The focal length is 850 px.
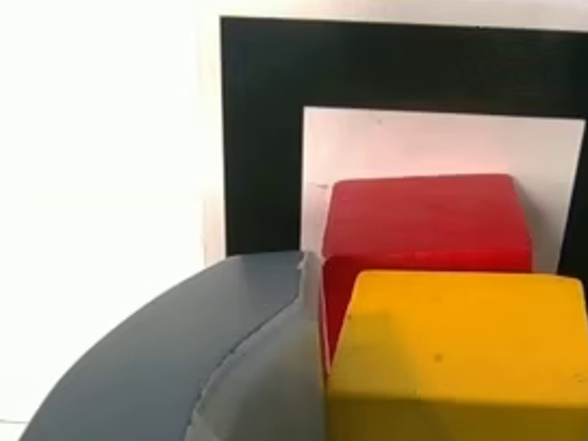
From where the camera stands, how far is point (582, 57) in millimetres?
181

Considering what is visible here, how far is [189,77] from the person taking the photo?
19.0 centimetres

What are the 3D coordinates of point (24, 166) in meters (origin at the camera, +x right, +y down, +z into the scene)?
(-0.063, -0.012, 0.202)

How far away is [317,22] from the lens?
18.3 centimetres

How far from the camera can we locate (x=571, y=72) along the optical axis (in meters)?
0.182

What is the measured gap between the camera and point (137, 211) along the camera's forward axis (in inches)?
8.02

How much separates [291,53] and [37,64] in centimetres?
5.6

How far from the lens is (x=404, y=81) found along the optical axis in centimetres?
18.6

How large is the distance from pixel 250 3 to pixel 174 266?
0.064 metres

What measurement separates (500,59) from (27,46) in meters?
0.101

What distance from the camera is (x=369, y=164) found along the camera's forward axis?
19.4cm

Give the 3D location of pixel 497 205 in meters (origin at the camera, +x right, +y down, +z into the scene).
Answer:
(0.042, -0.003, 0.177)

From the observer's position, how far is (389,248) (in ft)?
0.524

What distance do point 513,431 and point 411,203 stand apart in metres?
0.073

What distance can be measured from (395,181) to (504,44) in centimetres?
3.6

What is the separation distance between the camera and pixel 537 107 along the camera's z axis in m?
0.186

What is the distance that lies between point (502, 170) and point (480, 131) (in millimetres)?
10

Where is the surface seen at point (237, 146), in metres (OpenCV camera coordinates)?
(-0.013, -0.016, 0.195)
